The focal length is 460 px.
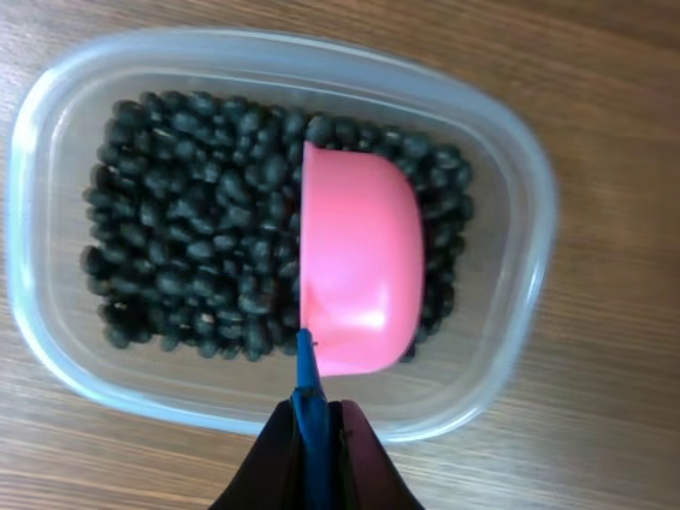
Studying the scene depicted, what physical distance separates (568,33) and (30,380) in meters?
0.294

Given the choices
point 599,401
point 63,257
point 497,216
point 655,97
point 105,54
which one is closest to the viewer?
point 105,54

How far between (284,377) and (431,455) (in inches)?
3.56

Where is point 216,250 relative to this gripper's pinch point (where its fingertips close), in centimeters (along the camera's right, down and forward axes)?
(-4.1, -3.6, 7.1)

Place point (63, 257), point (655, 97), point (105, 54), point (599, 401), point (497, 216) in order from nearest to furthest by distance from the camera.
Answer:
point (105, 54)
point (63, 257)
point (497, 216)
point (655, 97)
point (599, 401)

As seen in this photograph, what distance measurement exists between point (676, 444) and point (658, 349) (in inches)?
2.36

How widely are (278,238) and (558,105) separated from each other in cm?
13.6

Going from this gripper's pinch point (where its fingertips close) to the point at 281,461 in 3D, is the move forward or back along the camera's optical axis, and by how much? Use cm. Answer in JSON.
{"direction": "back", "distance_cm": 2.9}

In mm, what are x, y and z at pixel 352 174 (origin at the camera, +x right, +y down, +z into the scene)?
(3, -24, 140)

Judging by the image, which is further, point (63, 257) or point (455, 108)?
point (63, 257)

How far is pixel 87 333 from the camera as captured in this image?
15.1 cm

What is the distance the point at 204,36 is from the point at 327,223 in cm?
6.1

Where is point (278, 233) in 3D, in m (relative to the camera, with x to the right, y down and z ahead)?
(-0.023, -0.008, 0.169)

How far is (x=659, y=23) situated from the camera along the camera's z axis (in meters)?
0.197

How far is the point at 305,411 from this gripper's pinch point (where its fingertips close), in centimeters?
1.6

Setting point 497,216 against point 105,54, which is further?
point 497,216

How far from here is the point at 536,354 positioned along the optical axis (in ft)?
0.767

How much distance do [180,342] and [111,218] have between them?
5.2cm

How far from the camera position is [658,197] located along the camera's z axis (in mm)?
217

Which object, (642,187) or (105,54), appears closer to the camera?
(105,54)

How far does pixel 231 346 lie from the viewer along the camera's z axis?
17.9 centimetres

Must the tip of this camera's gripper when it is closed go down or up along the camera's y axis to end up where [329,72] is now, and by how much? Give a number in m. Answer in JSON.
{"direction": "up", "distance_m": 0.085}

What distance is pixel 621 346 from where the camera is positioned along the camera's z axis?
9.29 inches

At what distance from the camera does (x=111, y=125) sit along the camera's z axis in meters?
0.144

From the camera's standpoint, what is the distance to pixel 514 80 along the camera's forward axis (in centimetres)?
19.9

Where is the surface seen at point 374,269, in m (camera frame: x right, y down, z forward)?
(0.010, 0.004, 0.134)

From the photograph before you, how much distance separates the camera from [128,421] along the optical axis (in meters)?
0.228
